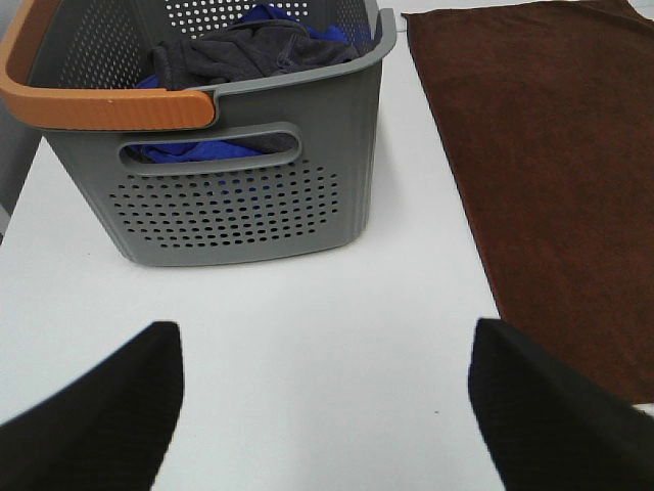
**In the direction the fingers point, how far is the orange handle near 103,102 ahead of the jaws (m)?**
0.208

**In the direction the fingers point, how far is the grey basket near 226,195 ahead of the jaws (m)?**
0.259

